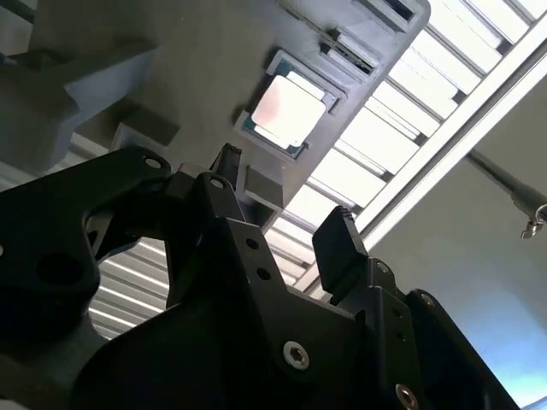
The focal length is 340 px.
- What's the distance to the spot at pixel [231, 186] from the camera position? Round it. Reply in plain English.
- About 4 in from the camera.
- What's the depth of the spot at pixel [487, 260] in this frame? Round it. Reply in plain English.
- The camera is 57 in from the spot at pixel [487, 260].
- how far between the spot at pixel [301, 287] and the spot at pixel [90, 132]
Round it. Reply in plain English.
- About 9 in apart.
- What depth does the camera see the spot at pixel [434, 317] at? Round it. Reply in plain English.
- 4 in, roughly.
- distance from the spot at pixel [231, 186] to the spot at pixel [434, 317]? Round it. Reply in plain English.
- About 3 in, straight-line.
